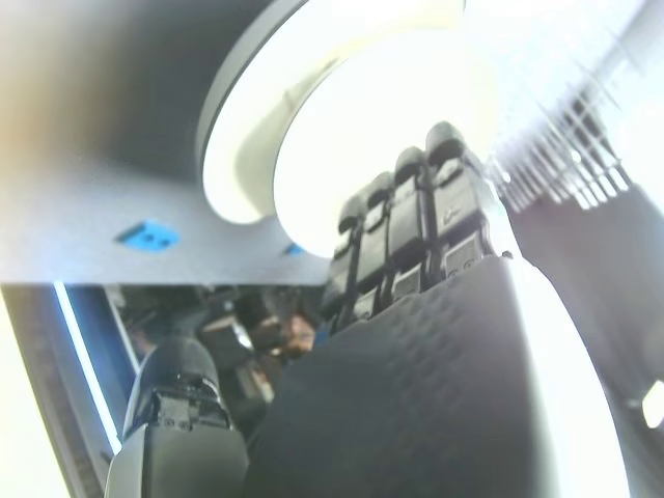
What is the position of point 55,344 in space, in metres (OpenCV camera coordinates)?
(-0.405, 0.108, 0.454)

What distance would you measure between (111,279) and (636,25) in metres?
0.604

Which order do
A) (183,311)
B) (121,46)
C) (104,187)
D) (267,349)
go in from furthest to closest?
(267,349)
(183,311)
(104,187)
(121,46)

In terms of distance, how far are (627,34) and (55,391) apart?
2.636 ft

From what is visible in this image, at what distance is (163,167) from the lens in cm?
22.4

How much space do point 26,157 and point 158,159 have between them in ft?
0.212

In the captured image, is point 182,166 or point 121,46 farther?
point 182,166

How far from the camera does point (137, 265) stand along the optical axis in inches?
12.89

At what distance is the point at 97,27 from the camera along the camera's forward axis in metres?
0.131

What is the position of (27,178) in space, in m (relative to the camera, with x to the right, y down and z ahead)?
(-0.176, -0.046, 0.179)

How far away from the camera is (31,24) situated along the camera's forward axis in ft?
0.388

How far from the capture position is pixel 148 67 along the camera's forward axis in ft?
0.516

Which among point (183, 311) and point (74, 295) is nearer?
point (74, 295)

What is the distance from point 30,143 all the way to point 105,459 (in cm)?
44.8

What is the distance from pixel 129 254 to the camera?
30.5 cm

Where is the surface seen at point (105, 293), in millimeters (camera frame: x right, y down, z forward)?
(-411, 46, 559)

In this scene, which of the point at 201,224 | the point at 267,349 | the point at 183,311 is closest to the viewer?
the point at 201,224

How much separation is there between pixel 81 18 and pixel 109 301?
1.796 ft

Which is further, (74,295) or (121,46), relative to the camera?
(74,295)

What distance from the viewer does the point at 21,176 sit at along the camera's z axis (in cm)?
17.6

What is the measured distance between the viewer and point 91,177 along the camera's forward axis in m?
0.202

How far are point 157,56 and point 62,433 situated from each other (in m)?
0.482

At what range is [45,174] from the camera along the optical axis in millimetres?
182
